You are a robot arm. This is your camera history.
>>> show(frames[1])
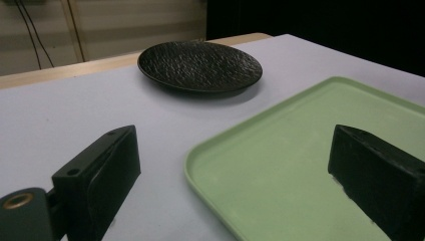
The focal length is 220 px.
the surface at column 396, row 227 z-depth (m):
0.063
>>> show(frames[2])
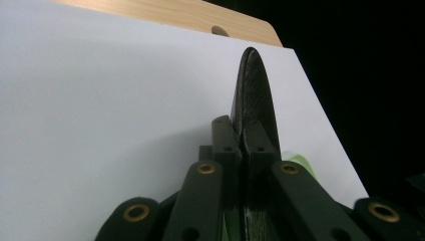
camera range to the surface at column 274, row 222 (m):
0.072
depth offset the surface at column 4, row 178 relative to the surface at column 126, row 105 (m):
-0.076
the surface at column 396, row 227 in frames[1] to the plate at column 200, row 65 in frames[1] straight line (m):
0.365
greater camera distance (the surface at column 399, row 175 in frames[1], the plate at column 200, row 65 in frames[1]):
plate at column 200, row 65 in frames[1]
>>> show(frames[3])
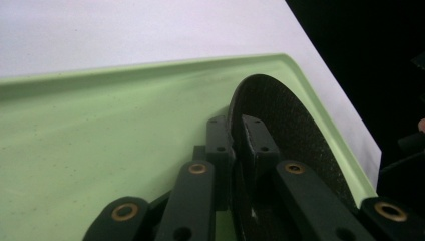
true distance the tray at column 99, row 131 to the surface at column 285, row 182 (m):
0.093
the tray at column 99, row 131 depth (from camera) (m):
0.110
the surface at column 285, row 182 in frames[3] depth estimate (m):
0.064
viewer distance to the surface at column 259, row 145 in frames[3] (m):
0.084
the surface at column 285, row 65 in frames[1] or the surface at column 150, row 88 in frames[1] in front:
surface at column 150, row 88 in frames[1]
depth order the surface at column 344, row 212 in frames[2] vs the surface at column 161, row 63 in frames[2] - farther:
surface at column 161, row 63 in frames[2]
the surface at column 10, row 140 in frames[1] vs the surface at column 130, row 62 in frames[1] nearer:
surface at column 10, row 140 in frames[1]
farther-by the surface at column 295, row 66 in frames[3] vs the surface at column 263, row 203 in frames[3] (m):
0.239
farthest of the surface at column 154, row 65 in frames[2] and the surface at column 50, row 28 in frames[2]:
surface at column 154, row 65 in frames[2]
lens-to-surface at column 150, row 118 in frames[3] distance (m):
0.133
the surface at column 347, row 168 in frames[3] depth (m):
0.312
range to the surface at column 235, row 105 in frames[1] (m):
0.316
